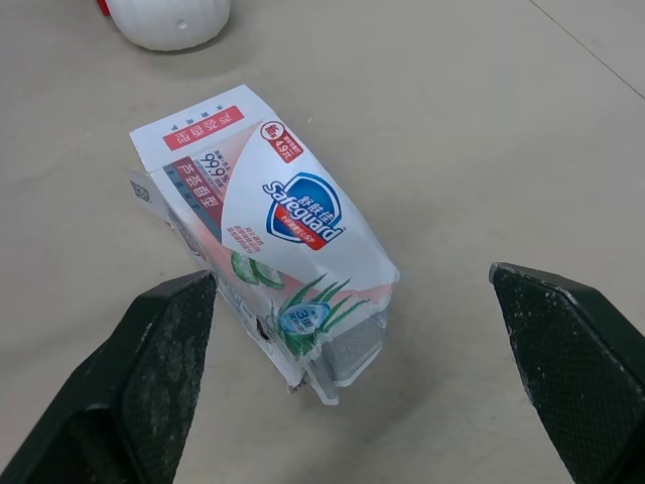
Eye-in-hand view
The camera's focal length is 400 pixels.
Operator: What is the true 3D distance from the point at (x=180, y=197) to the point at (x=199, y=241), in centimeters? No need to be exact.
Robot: 2 cm
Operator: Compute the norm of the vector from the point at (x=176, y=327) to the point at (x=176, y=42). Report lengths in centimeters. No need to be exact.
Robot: 20 cm
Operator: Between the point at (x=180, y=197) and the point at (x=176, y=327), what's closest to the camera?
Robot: the point at (x=176, y=327)
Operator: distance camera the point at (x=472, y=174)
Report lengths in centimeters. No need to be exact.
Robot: 19 cm
